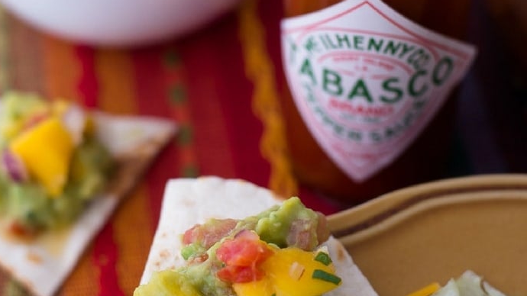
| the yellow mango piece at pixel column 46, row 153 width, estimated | 1.5 cm |
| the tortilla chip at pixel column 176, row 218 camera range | 36.0 cm |
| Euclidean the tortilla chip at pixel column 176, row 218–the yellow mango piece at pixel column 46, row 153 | 7.7 cm |
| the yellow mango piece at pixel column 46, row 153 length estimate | 2.1 cm |
